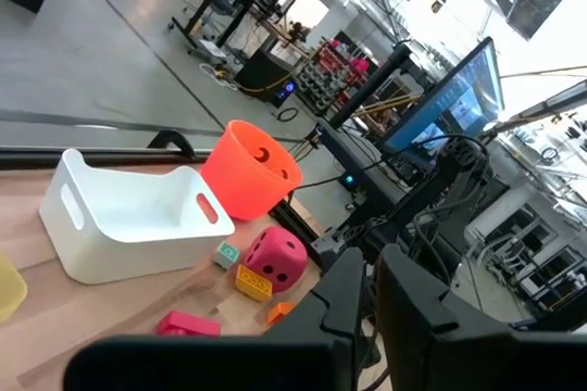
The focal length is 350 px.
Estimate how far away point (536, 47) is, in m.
3.729
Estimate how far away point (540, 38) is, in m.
3.664
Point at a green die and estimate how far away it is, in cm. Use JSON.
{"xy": [225, 259], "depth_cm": 54.7}
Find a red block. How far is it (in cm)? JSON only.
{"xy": [178, 324], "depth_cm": 38.9}
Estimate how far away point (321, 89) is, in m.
4.810
